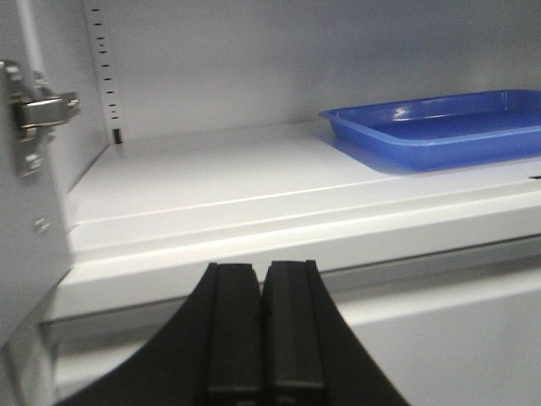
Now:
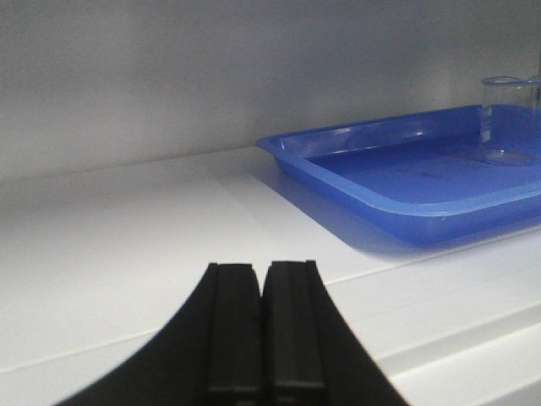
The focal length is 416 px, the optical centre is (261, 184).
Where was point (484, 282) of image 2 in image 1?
[447, 184]
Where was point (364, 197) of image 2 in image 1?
[382, 138]
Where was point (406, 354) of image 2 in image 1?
[385, 205]
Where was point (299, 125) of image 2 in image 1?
[356, 104]
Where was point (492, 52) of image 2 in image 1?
[534, 45]
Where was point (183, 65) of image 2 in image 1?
[266, 56]
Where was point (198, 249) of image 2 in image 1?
[275, 171]
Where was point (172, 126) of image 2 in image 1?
[256, 102]
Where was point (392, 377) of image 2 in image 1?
[377, 215]
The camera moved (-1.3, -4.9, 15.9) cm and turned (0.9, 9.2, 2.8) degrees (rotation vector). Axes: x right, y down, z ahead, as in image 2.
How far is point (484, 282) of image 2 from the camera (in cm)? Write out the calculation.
Match in image 1: (447, 184)
Lens distortion: small
Without the rotation = (447, 184) rotated by (-0.9, -9.2, -2.8) degrees = (372, 183)
Shift in x = 372 - 484 = -112 px
Pixels from centre = 372 - 261 = 111 px
Depth = (focal length * move right - pixels from centre * move ahead) / shift = (416 * (-1.3) - 111 * 15.9) / (-112) = (-540.8 - 1764.9) / (-112) = -2305.7 / (-112) = 20.6 cm
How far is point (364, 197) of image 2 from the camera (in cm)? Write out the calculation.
Match in image 1: (382, 138)
Lens distortion: small
Without the rotation = (382, 138) rotated by (-0.9, -9.2, -2.8) degrees = (310, 142)
Shift in y = 142 - 197 = -55 px
Pixels from centre = 142 - 184 = -42 px
Depth = (focal length * move down - pixels from centre * move ahead) / shift = (416 * (-4.9) - (-42) * 15.9) / (-55) = (-2038.4 - (-667.8)) / (-55) = -1370.6 / (-55) = 24.9 cm
